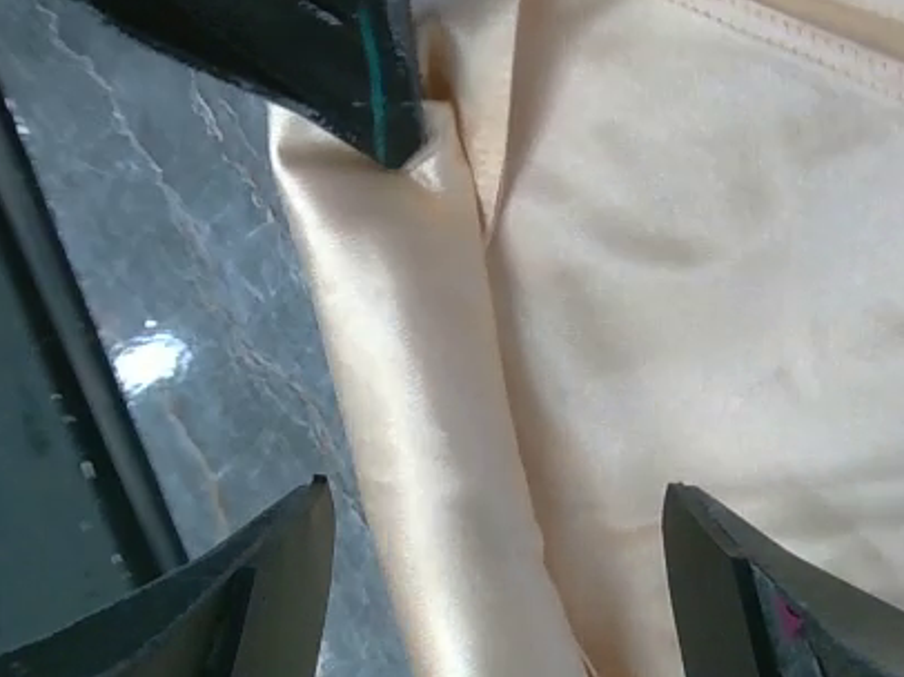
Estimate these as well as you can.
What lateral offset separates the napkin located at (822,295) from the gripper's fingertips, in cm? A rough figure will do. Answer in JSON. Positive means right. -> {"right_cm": 8}
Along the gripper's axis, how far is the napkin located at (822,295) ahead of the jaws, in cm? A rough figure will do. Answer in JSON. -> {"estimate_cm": 7}
